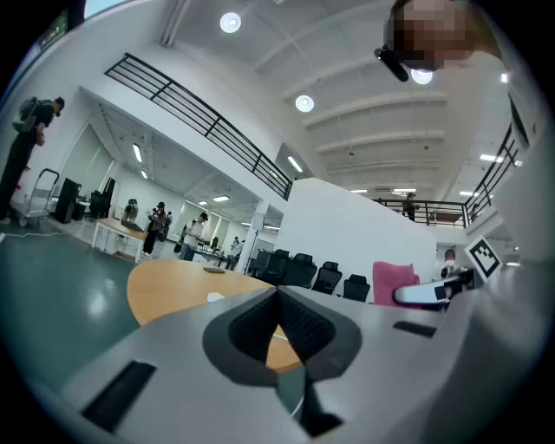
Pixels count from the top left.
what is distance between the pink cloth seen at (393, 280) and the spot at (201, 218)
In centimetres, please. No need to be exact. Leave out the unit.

344

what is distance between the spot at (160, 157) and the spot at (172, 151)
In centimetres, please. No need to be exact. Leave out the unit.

76

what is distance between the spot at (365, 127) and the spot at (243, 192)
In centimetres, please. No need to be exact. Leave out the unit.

480

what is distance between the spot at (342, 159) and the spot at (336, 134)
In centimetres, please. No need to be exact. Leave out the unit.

126

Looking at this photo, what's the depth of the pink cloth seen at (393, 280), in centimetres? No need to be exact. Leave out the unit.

16

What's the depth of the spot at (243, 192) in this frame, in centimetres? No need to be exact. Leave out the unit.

405

